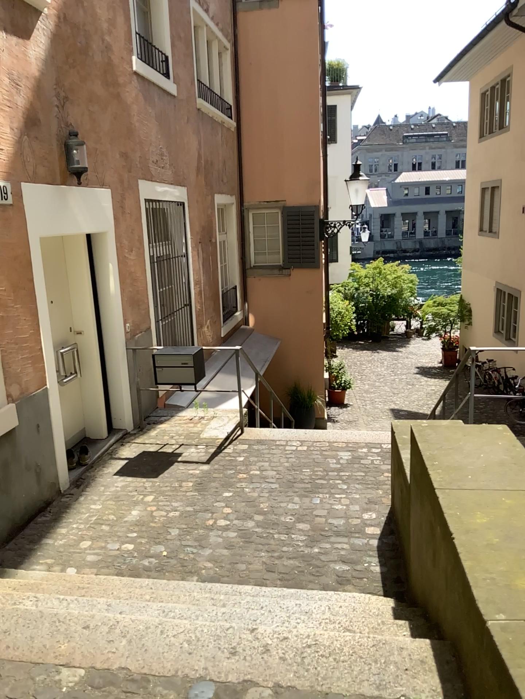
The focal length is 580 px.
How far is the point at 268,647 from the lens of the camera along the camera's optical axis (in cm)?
207

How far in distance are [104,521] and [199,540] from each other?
793 millimetres

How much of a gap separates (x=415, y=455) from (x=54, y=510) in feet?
9.41

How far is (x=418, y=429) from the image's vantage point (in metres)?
3.05

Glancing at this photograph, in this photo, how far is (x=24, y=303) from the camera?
415 centimetres

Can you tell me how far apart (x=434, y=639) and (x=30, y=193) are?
406cm

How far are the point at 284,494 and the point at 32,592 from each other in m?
2.35

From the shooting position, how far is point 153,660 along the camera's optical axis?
6.55ft

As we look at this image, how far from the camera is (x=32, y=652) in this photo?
6.80ft

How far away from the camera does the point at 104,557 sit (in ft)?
12.3

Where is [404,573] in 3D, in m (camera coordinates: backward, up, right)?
(-3.44, -1.34, 0.84)

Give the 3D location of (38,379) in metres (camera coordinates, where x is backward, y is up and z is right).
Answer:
(-4.27, -0.24, -1.65)

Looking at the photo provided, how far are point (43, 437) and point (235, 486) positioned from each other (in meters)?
1.54

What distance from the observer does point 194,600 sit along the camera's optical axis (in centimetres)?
256

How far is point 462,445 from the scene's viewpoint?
9.24ft

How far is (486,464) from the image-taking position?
2.59 meters

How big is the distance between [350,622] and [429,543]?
0.46 m

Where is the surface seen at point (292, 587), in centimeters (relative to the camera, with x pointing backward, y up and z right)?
(-333, -137, 17)
